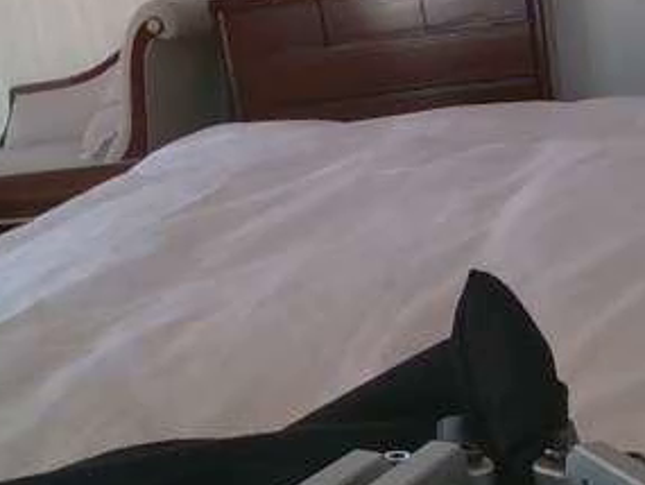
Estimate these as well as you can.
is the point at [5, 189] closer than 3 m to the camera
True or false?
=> True
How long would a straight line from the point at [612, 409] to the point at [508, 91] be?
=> 2.58 m
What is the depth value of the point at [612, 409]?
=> 0.46 m
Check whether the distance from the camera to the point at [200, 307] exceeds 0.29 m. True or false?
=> True
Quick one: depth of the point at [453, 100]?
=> 2.99 m
